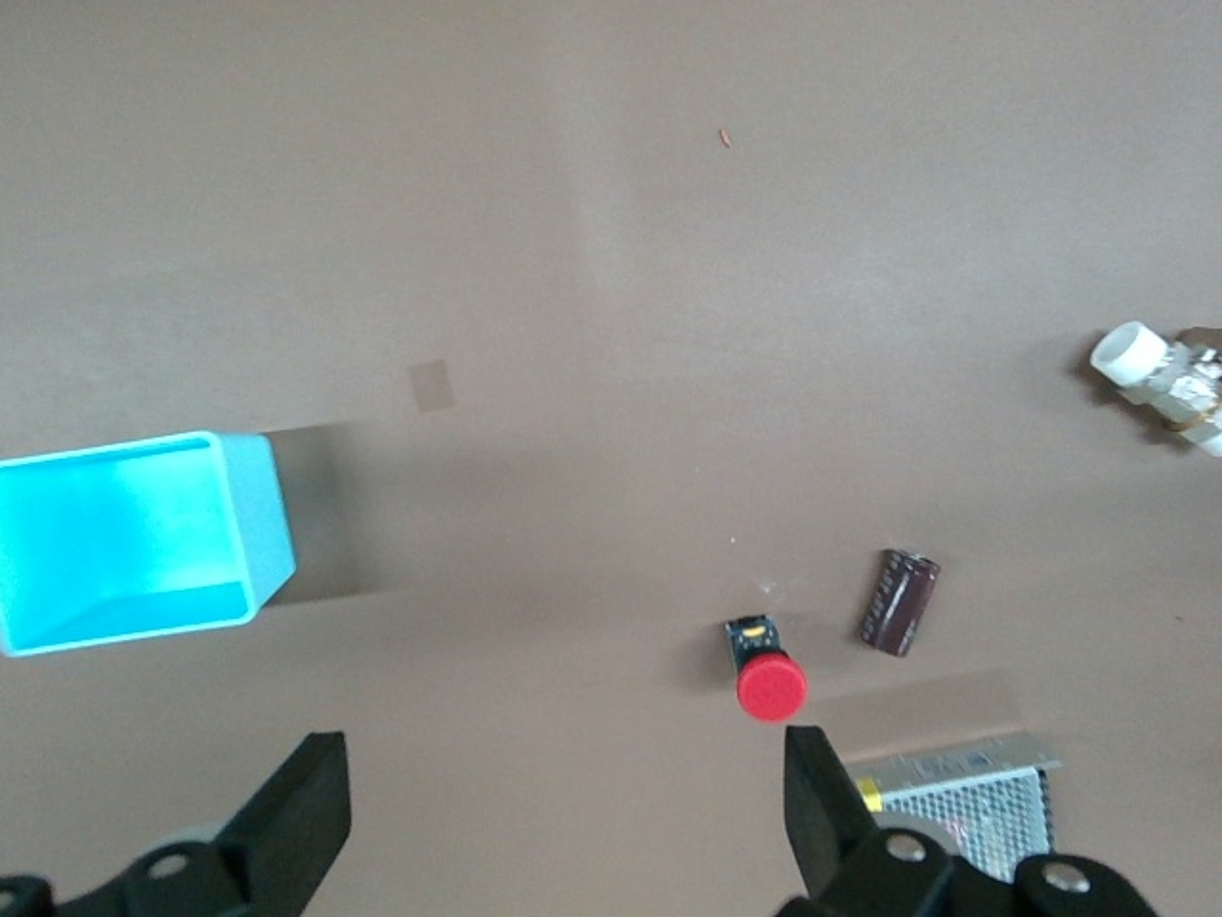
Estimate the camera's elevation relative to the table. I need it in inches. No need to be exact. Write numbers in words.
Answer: eighteen inches
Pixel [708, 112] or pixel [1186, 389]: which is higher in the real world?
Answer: pixel [1186, 389]
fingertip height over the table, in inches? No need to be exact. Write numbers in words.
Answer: twelve inches
